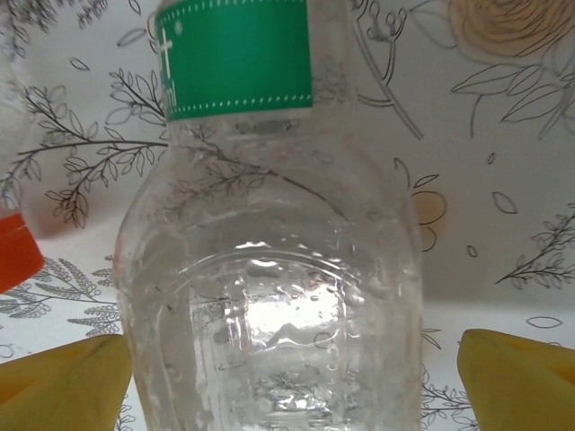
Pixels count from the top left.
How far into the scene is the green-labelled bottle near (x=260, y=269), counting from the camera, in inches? Roughly 4.0 in.
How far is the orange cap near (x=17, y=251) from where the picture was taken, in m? It's 0.090 m away.
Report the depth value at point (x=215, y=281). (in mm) It's about 101 mm away.
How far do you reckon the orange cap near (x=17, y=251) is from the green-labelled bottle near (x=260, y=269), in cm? Straight line: 6.3 cm.
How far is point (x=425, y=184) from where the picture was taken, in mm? The depth is 107 mm.
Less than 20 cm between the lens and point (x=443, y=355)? Yes
